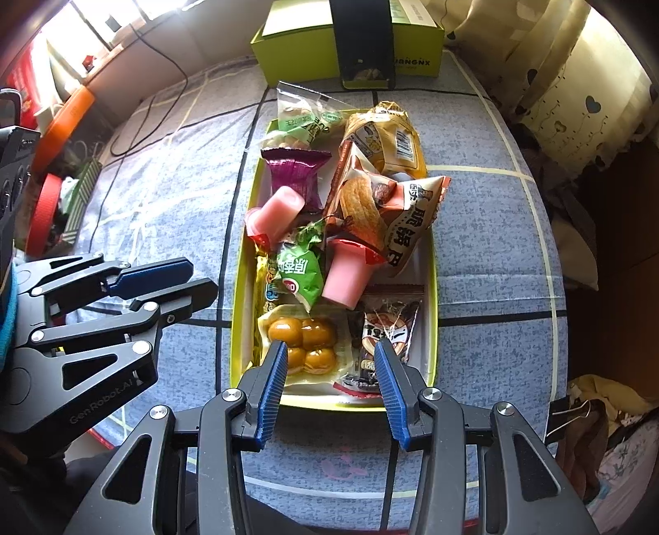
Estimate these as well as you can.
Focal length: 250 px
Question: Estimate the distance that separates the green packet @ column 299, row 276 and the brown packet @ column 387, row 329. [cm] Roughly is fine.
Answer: 8

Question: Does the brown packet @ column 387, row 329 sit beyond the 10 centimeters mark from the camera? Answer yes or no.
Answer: yes

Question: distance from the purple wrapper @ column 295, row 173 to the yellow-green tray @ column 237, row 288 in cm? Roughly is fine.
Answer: 11

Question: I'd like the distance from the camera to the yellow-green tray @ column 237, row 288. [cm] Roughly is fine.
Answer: 20

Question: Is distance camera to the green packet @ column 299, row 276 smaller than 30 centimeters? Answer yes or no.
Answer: yes

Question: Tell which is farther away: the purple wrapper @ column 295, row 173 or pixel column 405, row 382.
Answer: purple wrapper @ column 295, row 173

